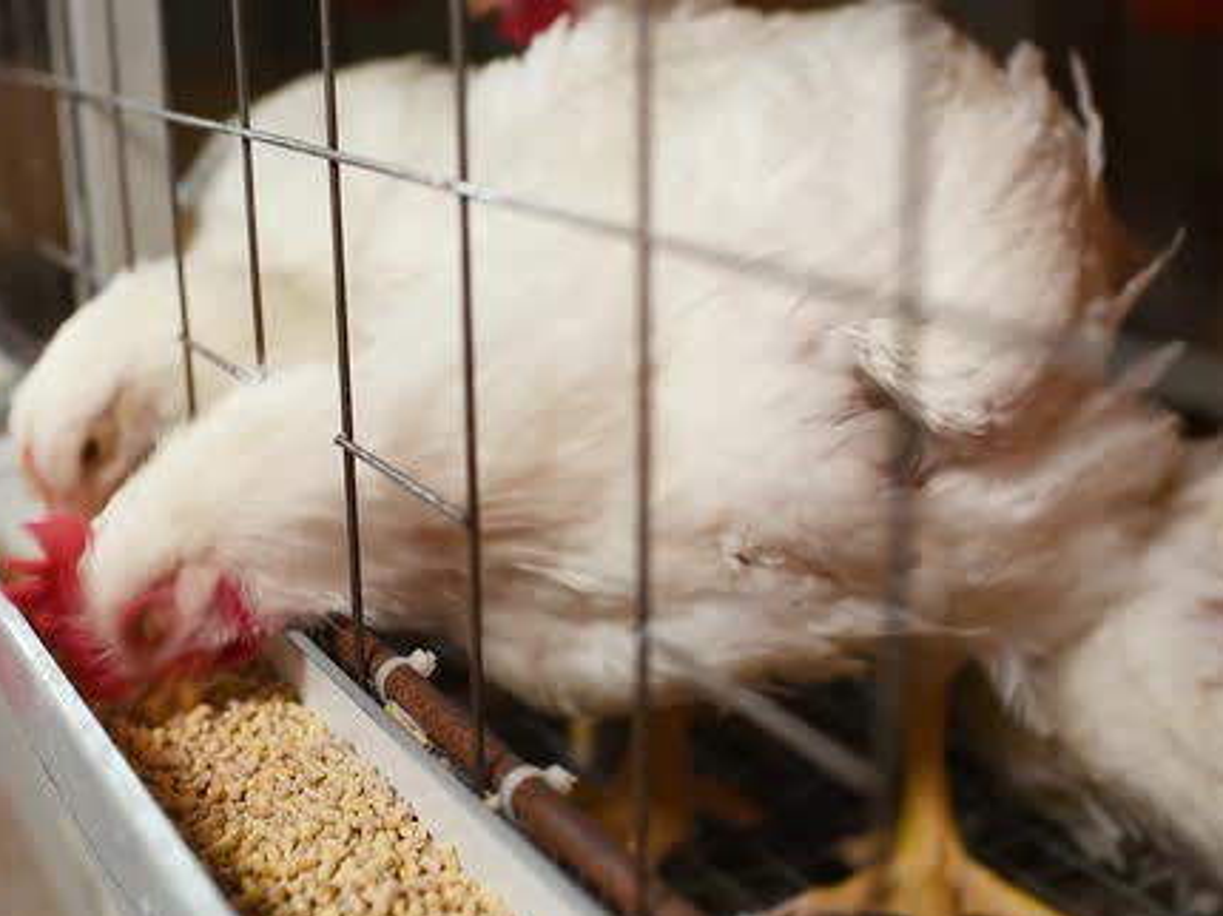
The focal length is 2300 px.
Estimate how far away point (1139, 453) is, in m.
0.800
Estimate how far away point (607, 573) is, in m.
0.760
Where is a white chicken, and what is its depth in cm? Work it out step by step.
Location: (140, 308)
Opposite edges: (32, 485), (436, 69)
Size in the image = √((436 − 32)² + (485 − 69)²) = 580 px
Real size ≈ 23.0 cm
Distance = focal length × real size / size in the image = 2300 × 23.0 / 580 = 91.2 cm
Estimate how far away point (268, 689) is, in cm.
81.4
